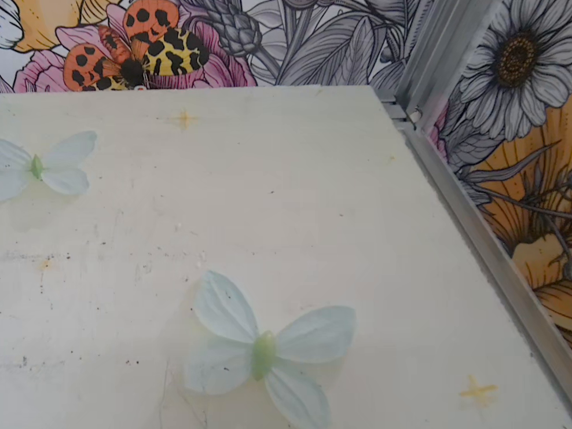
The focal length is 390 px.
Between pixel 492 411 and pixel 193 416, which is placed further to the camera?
pixel 492 411

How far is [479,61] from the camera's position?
0.46 m

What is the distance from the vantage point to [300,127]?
15.76 inches

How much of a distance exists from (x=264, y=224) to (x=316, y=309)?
75 mm

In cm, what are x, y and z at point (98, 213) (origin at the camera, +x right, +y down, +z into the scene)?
(-14.4, -0.2, 27.9)

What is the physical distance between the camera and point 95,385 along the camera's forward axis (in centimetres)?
19.4

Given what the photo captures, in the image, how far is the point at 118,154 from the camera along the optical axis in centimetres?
32.7

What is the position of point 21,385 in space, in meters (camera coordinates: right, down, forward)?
(-0.148, 0.090, 0.182)

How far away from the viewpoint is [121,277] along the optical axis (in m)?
0.25

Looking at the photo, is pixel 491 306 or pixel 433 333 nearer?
pixel 433 333

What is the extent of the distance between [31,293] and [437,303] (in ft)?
0.89

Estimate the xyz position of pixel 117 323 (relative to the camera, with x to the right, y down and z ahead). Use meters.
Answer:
(-0.105, 0.064, 0.223)

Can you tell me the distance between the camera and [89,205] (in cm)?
28.3

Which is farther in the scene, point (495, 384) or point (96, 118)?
point (96, 118)

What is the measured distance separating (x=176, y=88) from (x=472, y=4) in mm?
285

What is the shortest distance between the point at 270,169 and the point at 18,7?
27.7cm

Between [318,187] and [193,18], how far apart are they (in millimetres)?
205

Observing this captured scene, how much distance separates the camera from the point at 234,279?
0.870 feet

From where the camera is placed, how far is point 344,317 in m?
0.27

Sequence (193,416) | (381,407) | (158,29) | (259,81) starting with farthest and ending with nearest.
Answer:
(259,81)
(158,29)
(381,407)
(193,416)

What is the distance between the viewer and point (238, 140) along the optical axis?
0.37 metres

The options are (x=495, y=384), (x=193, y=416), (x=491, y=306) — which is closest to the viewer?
(x=193, y=416)

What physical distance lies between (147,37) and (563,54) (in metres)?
0.34
